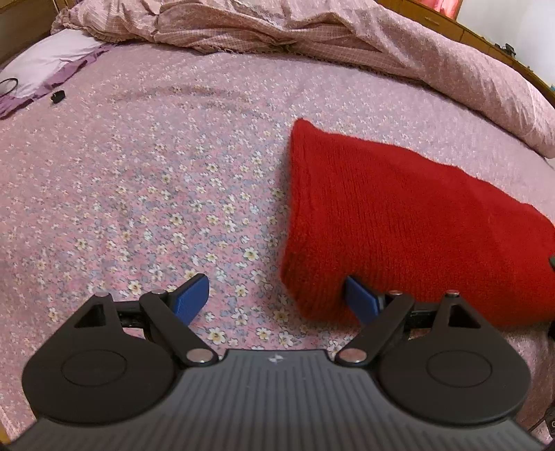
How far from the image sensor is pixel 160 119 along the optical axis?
29.1 cm

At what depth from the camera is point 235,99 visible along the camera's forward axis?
1.116ft

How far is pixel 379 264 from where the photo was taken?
0.145 metres

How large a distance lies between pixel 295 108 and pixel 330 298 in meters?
0.285

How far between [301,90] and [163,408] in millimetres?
438

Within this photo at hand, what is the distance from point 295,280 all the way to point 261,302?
38 millimetres

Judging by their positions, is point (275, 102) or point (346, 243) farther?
point (275, 102)

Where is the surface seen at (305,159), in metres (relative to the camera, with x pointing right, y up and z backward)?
(0.023, 0.049, -0.209)

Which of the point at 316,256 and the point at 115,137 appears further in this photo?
the point at 115,137

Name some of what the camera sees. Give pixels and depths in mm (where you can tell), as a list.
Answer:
- rumpled pink quilt (312,38): 449 mm
- floral pink bedsheet (173,194): 220 mm
- lilac pillow (52,59)
- red knitted garment (399,226): 162 mm

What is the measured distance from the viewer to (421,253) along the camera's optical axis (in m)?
0.149

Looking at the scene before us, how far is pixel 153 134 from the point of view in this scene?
0.271 meters

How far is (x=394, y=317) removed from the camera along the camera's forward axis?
78mm

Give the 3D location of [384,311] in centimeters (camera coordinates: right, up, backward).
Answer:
(3.8, -3.3, -8.3)

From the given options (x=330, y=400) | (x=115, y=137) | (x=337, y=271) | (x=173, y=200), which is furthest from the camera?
(x=115, y=137)

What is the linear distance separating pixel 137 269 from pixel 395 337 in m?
0.175

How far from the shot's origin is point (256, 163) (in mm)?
259

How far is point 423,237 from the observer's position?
0.158 meters
